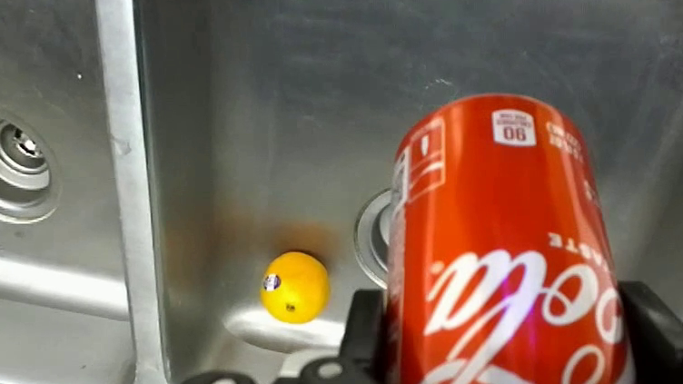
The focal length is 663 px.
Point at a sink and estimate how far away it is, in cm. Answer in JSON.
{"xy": [124, 166], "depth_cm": 41.5}
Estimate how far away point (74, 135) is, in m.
0.56
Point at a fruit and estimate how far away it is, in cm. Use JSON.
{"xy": [298, 287], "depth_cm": 55.0}
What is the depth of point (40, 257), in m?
0.63
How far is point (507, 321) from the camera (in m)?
0.13
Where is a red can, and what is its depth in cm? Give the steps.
Location: (509, 275)
Opposite edges: (388, 278), (615, 278)
Size in pixels = 615 − 388 = 227 px
Real size ≈ 5.1 cm
Depth = focal length × real size / size in pixels = 663 × 5.1 / 227 = 14.9 cm
